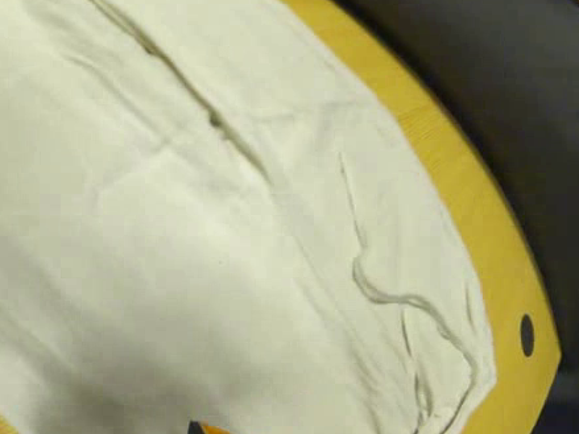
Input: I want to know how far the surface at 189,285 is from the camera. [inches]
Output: 8.3 in.
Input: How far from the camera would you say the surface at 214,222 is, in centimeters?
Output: 23.6 cm.
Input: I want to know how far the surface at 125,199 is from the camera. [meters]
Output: 0.210 m.
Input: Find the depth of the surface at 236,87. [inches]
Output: 11.9 in.
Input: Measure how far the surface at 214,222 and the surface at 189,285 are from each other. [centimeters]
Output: 4.6 cm.
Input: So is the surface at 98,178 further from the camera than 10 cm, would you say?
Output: Yes.
